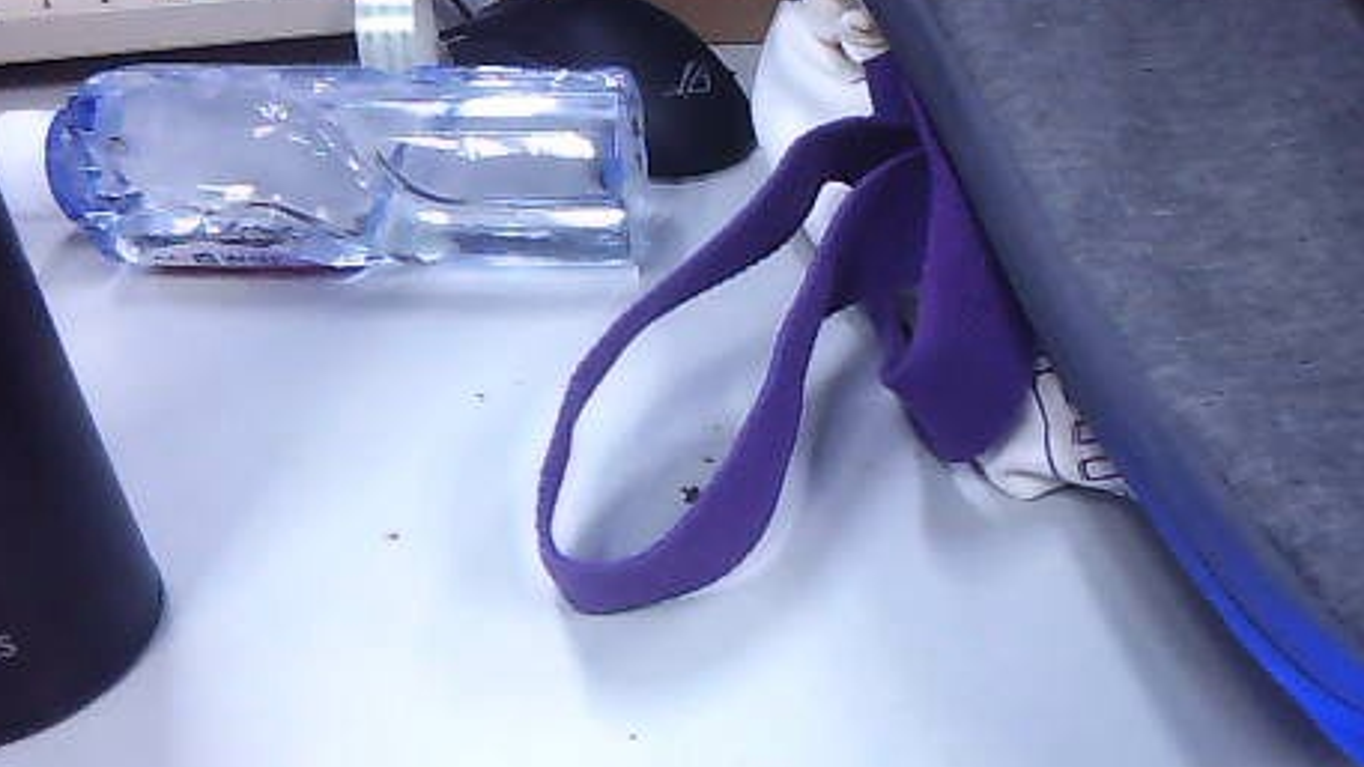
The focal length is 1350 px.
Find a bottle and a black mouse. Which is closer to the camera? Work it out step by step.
Bottle: pixel (189, 165), depth ≈ 37.4 cm
Black mouse: pixel (559, 25), depth ≈ 46.2 cm
Compare the depths: 37.4 < 46.2
Closer: bottle
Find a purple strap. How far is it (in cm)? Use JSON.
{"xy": [905, 234], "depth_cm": 32.9}
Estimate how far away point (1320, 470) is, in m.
0.23
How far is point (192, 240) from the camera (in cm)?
38.6
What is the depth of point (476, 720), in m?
0.27
